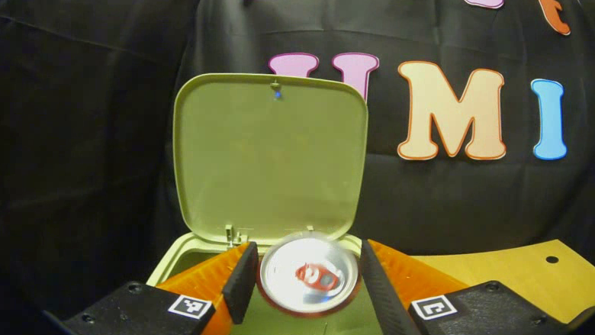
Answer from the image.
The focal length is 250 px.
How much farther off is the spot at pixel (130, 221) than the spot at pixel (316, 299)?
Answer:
452mm
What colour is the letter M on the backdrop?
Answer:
The letter M is a pale peach colour with an orange edge.
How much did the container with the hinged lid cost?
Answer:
The photo can't show what the container cost.
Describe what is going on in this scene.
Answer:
A gripper with black and orange fingers is holding a round, shiny object with a red design visible on it. Behind it is a container with its lid standing open, and a flat wooden-looking surface is off to the right. Cut-out letters hang on a dark cloth in the background.
